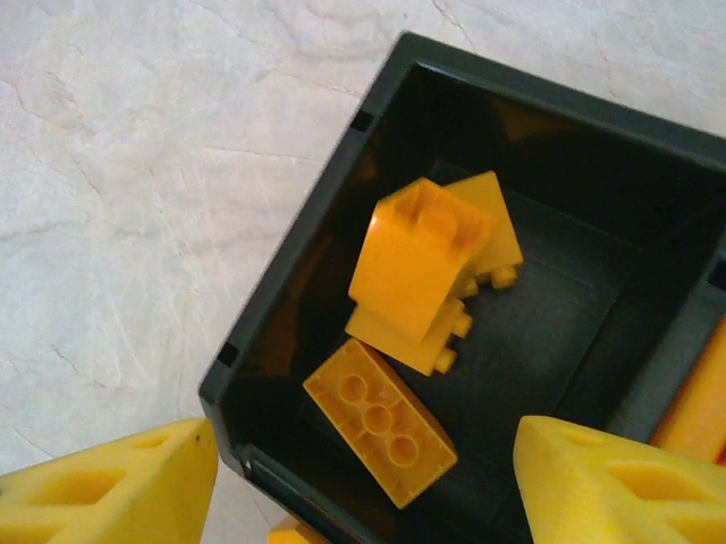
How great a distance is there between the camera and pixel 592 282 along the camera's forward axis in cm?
19.0

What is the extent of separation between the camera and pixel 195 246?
25.3 centimetres

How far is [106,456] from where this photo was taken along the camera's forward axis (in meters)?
0.073

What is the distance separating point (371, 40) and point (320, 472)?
0.219 m

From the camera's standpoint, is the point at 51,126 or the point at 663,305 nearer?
the point at 663,305

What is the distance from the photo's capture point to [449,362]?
0.175 meters

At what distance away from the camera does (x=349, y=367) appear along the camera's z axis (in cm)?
19.1

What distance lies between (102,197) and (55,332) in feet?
0.289

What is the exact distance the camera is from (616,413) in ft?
0.378

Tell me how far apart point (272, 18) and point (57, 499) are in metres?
0.271

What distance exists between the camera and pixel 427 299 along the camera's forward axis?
15.4cm

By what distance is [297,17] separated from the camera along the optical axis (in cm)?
25.9

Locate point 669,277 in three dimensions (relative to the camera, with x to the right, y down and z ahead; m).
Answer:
(0.096, 0.001, 0.136)

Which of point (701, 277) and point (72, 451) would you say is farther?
point (72, 451)

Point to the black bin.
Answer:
[297, 268]

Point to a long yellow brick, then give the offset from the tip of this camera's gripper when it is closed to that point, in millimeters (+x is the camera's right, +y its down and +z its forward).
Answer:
(380, 422), offset (8, 27, 92)

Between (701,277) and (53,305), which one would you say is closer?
(701,277)

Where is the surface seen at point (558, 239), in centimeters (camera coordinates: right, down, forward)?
(8.9, -1.5, 19.7)

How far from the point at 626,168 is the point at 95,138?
11.86 inches
